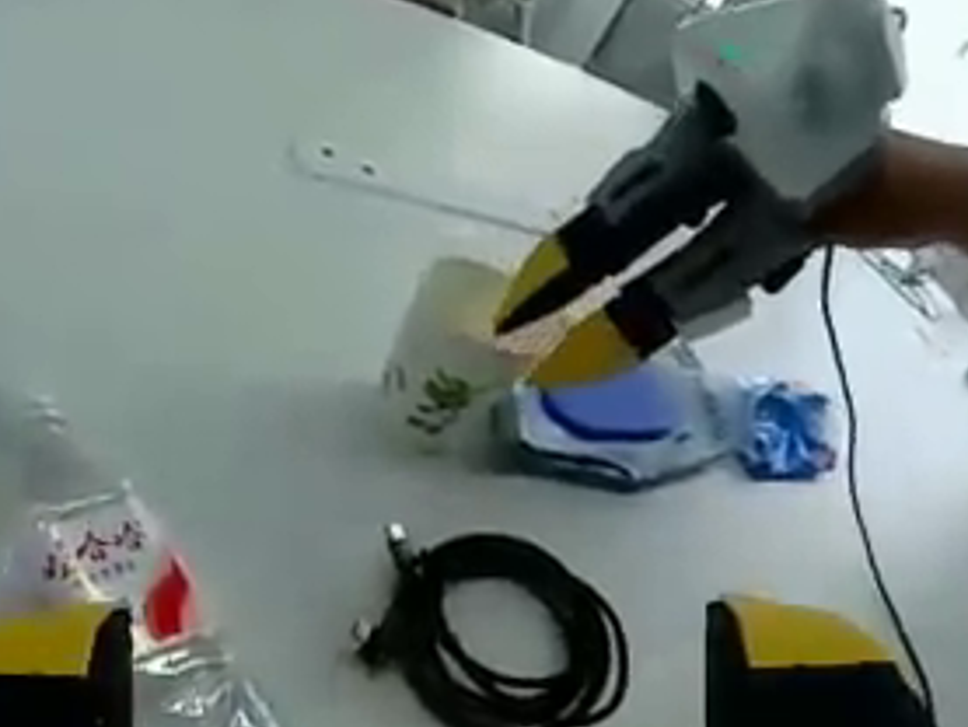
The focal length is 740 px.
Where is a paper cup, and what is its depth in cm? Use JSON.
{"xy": [449, 368], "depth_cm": 33.2}
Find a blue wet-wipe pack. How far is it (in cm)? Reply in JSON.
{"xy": [791, 438], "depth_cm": 53.3}
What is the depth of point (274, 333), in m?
0.386
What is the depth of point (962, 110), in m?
2.081
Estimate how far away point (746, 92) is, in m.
0.222
